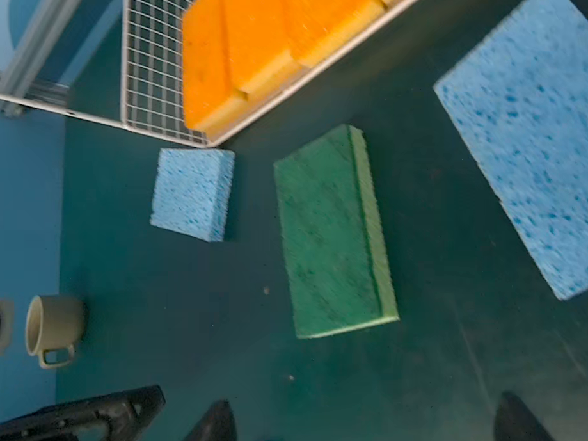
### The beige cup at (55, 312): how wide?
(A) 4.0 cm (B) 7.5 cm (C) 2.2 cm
(B) 7.5 cm

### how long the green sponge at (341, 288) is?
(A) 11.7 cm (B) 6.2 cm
(A) 11.7 cm

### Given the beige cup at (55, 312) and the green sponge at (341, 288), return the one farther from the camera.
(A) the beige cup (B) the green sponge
(A) the beige cup

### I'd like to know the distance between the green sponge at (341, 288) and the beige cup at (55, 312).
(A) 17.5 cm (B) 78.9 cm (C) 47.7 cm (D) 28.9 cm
(C) 47.7 cm

